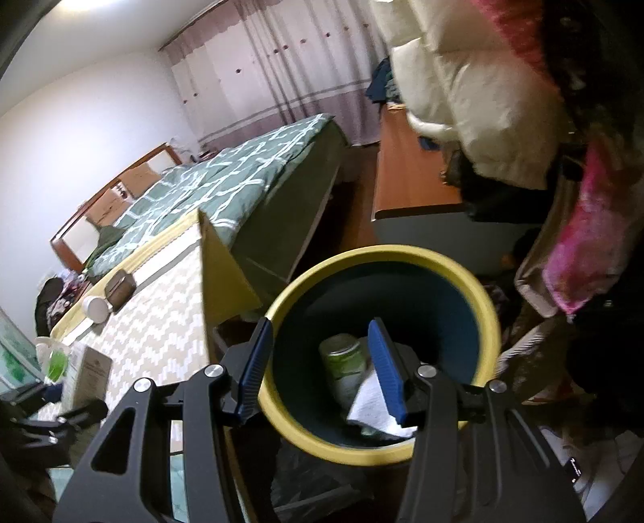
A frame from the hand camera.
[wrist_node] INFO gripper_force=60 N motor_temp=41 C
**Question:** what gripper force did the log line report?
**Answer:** 60 N

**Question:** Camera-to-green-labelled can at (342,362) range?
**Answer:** ~0.311 m

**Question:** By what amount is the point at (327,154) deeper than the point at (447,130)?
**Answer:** ~1.381 m

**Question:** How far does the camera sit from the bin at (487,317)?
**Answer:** ~0.178 m

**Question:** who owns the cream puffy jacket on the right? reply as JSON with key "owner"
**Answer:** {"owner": "can't tell from the photo"}

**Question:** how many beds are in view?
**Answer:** There is one bed in view.

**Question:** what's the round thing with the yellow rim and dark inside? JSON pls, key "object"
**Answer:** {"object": "trash bin"}

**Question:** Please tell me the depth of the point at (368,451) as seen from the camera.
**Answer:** ~0.138 m

